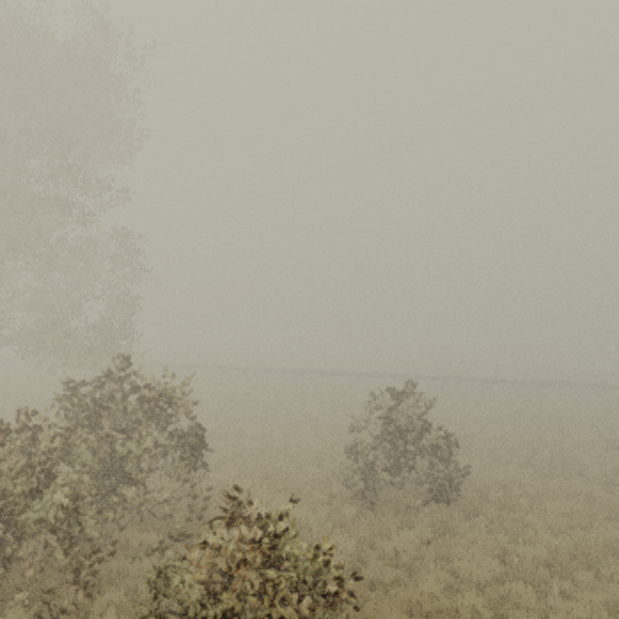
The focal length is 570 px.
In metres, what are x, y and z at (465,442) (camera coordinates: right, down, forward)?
(5.40, 4.52, 20.68)

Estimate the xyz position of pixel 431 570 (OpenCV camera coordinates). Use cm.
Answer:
(215, 457, 1078)

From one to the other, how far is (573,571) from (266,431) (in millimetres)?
12973

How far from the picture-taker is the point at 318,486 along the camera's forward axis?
15602mm

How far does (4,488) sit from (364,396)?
24.3m

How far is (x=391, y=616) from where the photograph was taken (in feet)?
29.2

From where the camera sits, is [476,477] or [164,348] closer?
[476,477]

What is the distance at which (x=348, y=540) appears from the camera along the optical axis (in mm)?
11532

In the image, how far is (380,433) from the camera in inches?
584

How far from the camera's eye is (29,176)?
21.9m

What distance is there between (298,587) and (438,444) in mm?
8210

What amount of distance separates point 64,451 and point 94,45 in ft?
73.8

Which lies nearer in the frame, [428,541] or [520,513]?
[428,541]

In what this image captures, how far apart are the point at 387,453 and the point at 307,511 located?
3.03 metres

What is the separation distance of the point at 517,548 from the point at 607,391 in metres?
29.7

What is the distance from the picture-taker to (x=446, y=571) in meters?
10.4

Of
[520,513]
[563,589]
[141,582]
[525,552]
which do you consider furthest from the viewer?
[520,513]

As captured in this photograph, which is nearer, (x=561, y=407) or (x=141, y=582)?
(x=141, y=582)

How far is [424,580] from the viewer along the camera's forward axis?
1017cm

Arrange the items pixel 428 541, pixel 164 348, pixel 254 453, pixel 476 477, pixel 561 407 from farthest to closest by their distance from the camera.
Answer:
pixel 164 348, pixel 561 407, pixel 254 453, pixel 476 477, pixel 428 541

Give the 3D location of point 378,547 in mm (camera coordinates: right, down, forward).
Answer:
(1298, 4491, 11536)

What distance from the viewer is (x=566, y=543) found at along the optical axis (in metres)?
12.7
